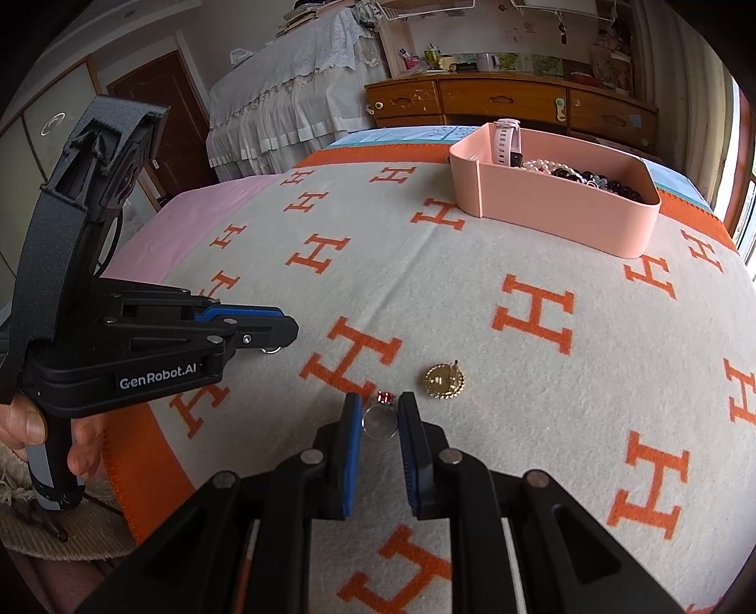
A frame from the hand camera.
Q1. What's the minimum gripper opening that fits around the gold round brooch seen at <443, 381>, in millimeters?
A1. From the image, the width of the gold round brooch seen at <443, 381> is estimated at 20 mm.

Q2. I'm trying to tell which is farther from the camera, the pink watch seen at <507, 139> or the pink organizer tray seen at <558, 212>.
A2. Of the pink watch seen at <507, 139> and the pink organizer tray seen at <558, 212>, the camera is farther from the pink watch.

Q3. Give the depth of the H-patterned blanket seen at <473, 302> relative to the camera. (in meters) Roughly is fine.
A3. In camera coordinates, the H-patterned blanket seen at <473, 302> has a depth of 0.16 m.

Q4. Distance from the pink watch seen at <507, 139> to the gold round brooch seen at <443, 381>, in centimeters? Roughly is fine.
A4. Measured in 3D, the distance from the gold round brooch seen at <443, 381> to the pink watch seen at <507, 139> is 21 cm.

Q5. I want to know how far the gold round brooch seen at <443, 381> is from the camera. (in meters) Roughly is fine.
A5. The depth of the gold round brooch seen at <443, 381> is 0.13 m.

